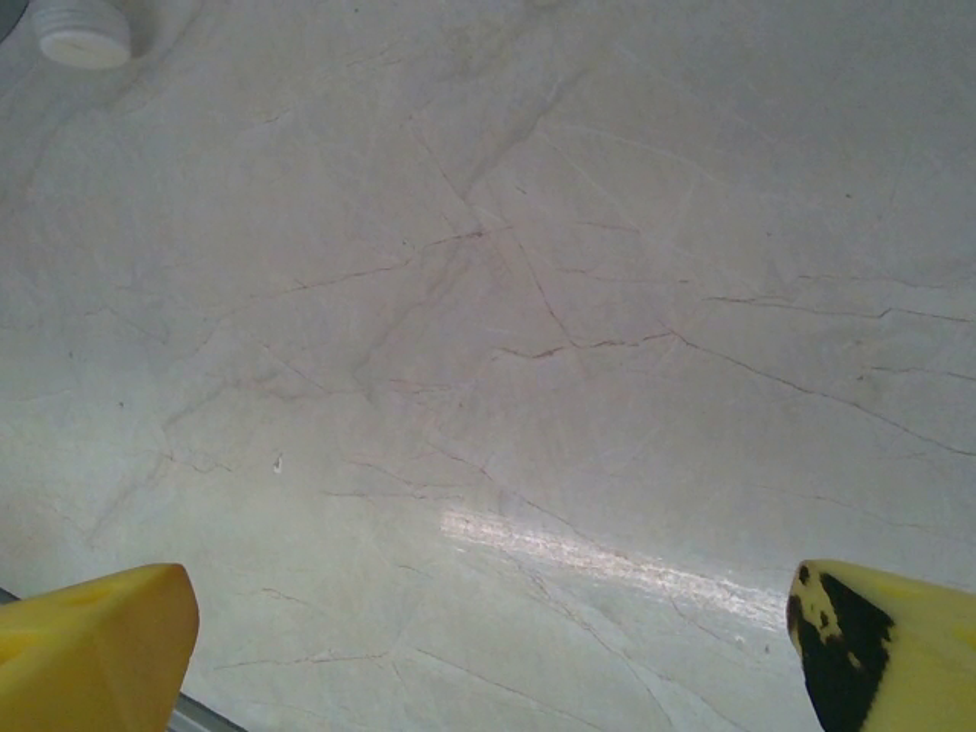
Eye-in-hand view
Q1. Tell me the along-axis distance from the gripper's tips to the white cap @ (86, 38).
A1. The white cap @ (86, 38) is 25.3 centimetres ahead.

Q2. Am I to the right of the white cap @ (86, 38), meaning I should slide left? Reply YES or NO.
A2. YES.

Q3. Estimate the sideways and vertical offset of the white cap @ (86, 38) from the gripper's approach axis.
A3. You'd move 19.0 centimetres left and 8.8 centimetres up.

